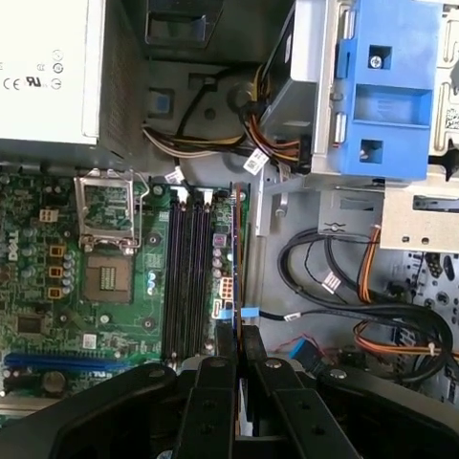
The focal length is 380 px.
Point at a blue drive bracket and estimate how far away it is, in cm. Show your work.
Position in the image: (385, 66)
Opposite edges: (335, 82), (432, 92)
Size in pixels = √((432 − 335)² + (92 − 82)²) = 98 px
Physical size ≈ 4.5 cm
Distance = focal length × physical size ÷ size in pixels = 380 × 4.5 ÷ 98 = 17.4 cm
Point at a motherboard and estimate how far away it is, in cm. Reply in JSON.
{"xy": [73, 313], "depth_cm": 33.5}
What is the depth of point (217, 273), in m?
0.32
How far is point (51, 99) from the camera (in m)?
0.18
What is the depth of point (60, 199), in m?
0.33
